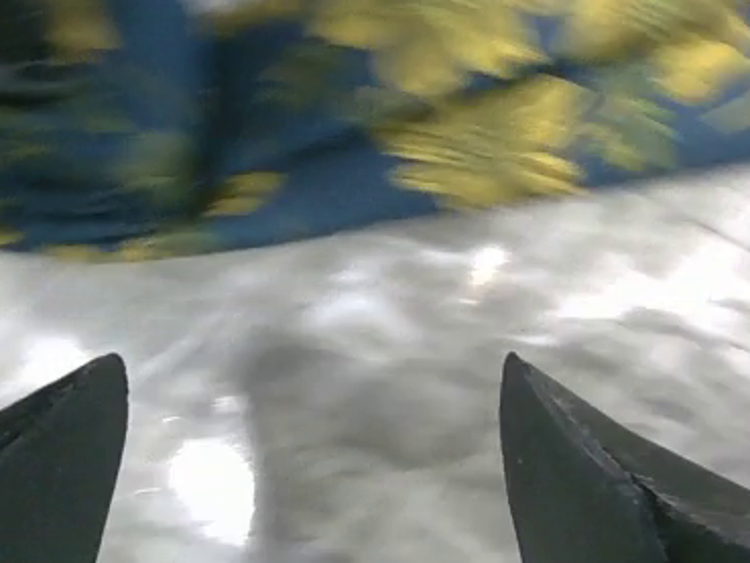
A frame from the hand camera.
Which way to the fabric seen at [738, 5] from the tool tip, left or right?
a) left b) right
b
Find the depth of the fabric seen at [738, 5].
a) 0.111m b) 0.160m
b
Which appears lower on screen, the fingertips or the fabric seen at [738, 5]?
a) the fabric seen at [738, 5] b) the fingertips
b
